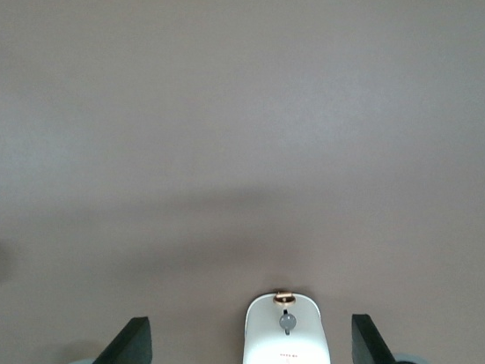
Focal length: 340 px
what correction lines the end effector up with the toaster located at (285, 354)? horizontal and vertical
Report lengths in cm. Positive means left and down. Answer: (-3.0, +20.2)
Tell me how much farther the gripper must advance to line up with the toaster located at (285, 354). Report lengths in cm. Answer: 30.1
